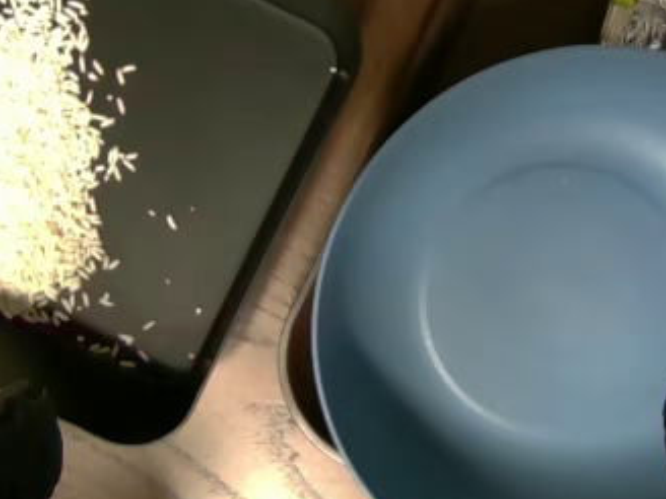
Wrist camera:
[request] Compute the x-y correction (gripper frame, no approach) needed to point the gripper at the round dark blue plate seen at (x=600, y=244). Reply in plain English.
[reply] The in-plane displacement from the gripper axis to the round dark blue plate seen at (x=600, y=244) amounts to 4.0 inches right and 2.9 inches down.
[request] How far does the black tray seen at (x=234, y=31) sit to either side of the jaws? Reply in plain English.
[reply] The TCP must translate sideways to align with the black tray, by 2.0 inches left.
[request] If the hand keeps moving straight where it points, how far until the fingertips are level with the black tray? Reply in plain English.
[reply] Moving straight along its axis, the tool tip reaches the level of the black tray after 7.9 inches.
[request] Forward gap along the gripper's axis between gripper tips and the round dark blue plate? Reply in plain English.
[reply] Measured along the approach axis, the fingertips are short of the round dark blue plate by 6.6 inches.
